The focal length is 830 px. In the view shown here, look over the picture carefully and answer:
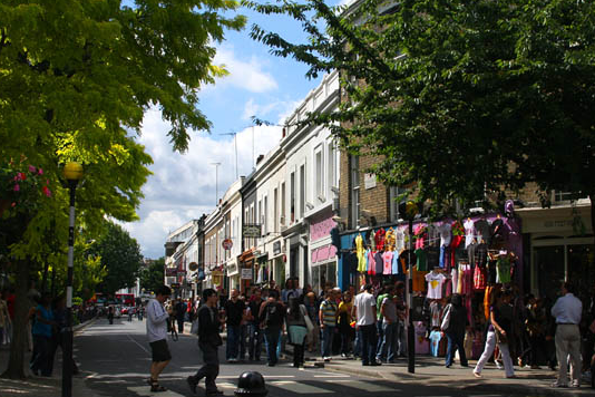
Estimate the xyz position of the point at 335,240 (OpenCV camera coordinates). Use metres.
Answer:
(1.43, 1.55, 30.60)

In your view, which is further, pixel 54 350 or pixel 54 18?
pixel 54 350

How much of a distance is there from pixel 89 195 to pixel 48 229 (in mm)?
1269

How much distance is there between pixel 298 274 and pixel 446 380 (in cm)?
2272

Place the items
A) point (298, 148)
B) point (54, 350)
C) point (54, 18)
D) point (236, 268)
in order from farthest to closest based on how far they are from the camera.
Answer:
point (236, 268), point (298, 148), point (54, 350), point (54, 18)

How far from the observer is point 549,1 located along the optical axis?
1434 centimetres

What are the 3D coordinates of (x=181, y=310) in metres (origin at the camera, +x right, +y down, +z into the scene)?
(-5.62, 5.42, 40.23)

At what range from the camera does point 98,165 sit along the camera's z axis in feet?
49.3

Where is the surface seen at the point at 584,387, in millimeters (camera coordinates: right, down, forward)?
(5144, 3387, 14534)

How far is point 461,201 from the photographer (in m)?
16.4

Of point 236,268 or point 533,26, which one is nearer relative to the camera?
point 533,26

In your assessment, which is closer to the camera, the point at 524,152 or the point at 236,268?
the point at 524,152

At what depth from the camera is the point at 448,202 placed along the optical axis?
17.3 meters

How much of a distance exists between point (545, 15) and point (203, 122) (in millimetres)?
6524

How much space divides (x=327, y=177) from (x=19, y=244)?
63.4 ft

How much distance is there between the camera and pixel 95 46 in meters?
14.4

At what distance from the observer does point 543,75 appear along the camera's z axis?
13.6 meters

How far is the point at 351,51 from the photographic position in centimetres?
1601

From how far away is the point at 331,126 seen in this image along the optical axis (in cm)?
1724

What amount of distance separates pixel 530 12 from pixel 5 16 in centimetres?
855

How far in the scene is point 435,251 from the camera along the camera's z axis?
23170 mm

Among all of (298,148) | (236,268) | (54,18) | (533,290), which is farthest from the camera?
(236,268)

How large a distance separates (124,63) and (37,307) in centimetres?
558
